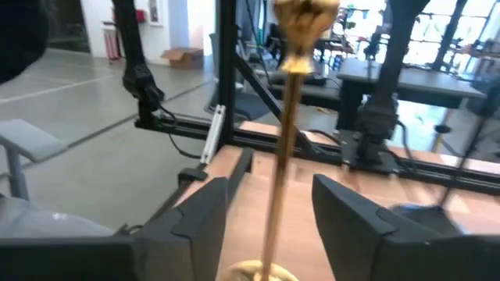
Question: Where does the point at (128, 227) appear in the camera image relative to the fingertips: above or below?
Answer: below

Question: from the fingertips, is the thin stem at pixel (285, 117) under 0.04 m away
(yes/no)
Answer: yes

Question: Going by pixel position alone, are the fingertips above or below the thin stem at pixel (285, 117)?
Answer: below

